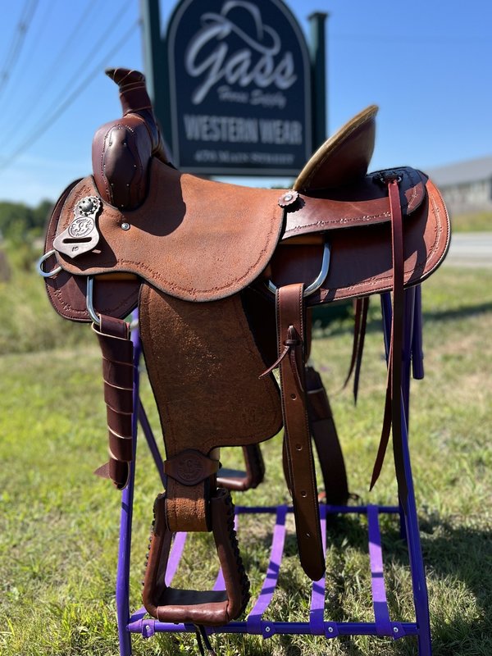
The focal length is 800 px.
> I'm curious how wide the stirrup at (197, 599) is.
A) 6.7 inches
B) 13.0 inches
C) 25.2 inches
A
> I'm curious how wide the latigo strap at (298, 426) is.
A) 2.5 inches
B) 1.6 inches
B
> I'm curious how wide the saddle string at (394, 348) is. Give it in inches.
0.8 inches
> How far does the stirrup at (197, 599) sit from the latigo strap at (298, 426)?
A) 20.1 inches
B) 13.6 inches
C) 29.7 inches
B
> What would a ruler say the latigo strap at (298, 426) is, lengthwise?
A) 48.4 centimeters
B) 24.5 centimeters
A
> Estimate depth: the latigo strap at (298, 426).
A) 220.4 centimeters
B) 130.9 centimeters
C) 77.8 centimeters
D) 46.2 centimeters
B
